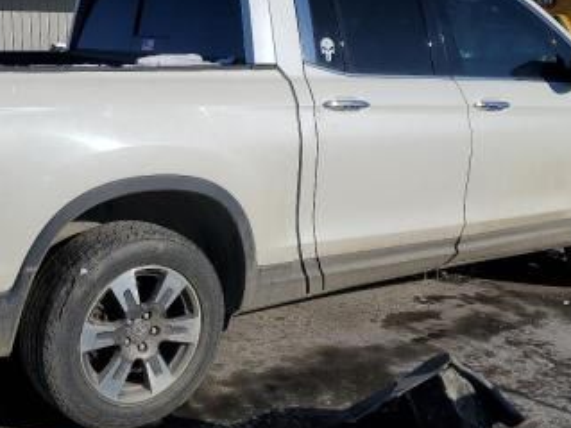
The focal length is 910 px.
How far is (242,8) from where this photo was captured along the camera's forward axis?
158 inches

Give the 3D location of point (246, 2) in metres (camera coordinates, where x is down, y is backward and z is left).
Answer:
(-0.93, -3.99, 0.17)

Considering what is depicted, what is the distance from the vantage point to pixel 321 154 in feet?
13.0

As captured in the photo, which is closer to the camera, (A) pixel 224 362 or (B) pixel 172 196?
(B) pixel 172 196

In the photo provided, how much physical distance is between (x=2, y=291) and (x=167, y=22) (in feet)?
6.11

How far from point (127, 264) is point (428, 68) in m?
1.97

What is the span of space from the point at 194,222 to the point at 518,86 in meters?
2.09

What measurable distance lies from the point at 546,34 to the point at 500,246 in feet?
4.10

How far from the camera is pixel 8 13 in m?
27.8

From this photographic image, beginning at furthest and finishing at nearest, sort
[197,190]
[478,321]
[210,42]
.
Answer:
[478,321] > [210,42] > [197,190]

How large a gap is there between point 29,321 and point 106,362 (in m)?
0.39

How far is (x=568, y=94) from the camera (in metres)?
5.20

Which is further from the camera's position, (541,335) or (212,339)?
(541,335)

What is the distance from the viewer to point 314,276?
163 inches

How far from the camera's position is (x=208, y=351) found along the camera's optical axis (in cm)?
374

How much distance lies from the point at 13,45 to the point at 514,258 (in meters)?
24.5

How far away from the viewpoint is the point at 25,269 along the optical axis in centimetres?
323

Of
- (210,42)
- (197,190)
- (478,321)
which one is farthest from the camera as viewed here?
(478,321)

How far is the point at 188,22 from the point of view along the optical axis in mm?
4389

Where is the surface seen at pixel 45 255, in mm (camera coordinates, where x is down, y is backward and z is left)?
(156, -3368, 906)

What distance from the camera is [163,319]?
3.61 metres

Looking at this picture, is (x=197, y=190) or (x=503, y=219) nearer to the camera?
(x=197, y=190)

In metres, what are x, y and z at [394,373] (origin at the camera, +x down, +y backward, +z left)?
(0.75, -4.38, -0.51)
